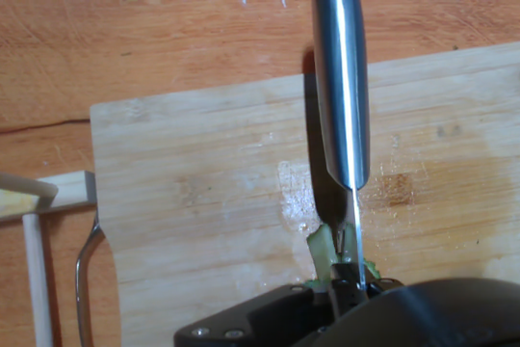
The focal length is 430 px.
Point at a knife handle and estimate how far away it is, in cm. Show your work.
Pixel: (340, 54)
Opposite edges: (318, 95), (367, 93)
Size in the image = √((367 − 318)² + (95 − 93)²) = 49 px
Physical size ≈ 2.1 cm
Distance = focal length × physical size / size in the image = 430 × 2.1 / 49 = 18.4 cm
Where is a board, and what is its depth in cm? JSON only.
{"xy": [218, 193], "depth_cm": 26.2}
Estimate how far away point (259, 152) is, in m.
0.265
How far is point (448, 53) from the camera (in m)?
0.268
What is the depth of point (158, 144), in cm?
26.7
